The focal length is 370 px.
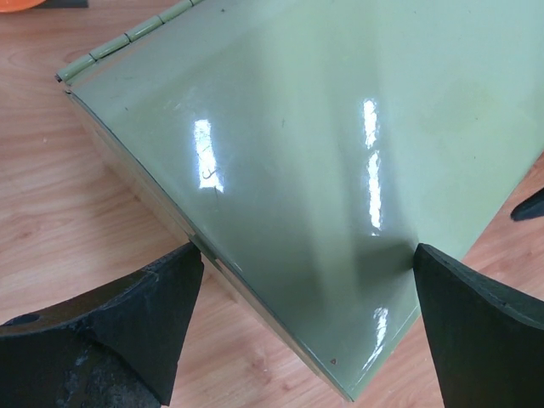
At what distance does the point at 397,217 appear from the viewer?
0.460ft

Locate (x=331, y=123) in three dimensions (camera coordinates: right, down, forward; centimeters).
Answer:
(2.1, -2.8, 12.9)

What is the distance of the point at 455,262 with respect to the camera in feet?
0.374

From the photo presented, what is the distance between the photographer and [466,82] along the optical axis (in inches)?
5.95

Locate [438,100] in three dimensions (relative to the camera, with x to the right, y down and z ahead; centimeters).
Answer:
(6.9, -4.3, 14.6)

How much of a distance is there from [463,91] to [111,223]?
0.801ft

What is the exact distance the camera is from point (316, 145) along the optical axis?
128 mm

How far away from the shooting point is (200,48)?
115 millimetres

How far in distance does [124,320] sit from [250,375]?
252 mm

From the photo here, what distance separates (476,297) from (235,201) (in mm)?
75

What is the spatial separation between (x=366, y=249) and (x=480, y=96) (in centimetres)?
8.9

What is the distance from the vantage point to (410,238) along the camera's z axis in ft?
0.469

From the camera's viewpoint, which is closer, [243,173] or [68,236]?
[243,173]

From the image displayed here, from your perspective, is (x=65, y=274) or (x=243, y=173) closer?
(x=243, y=173)

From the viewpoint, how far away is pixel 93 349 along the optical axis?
77 mm

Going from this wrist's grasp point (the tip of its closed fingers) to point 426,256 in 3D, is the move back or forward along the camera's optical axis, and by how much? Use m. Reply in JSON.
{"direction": "back", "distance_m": 0.021}

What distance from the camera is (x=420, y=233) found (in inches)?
5.69

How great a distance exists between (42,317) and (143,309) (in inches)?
0.92

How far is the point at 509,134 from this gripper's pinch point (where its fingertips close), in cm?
11.3

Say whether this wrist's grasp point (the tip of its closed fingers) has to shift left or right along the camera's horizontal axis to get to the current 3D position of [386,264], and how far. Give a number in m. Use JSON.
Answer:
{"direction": "right", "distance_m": 0.030}

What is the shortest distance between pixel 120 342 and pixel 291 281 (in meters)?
0.058

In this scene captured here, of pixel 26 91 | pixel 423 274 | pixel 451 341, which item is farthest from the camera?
pixel 26 91

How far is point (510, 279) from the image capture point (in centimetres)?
42.3

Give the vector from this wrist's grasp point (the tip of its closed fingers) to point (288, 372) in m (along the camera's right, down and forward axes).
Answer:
(0.001, 0.131, 0.175)

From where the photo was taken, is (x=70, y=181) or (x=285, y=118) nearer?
(x=285, y=118)

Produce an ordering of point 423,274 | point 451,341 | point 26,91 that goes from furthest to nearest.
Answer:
point 26,91
point 423,274
point 451,341

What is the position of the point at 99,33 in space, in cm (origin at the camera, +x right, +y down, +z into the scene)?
(-12.3, -12.3, 27.9)
